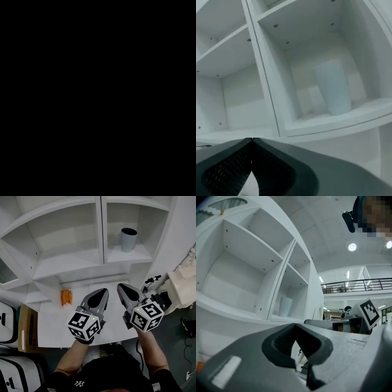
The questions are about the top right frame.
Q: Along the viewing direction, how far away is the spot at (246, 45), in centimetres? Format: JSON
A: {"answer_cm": 35.5}
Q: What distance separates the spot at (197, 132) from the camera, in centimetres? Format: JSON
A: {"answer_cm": 37.6}
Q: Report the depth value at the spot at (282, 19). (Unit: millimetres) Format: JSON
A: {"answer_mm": 286}
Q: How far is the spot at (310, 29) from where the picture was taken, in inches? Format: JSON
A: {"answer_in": 15.3}
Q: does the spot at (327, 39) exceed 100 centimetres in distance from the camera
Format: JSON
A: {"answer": false}
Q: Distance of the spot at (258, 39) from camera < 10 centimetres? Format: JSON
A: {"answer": false}
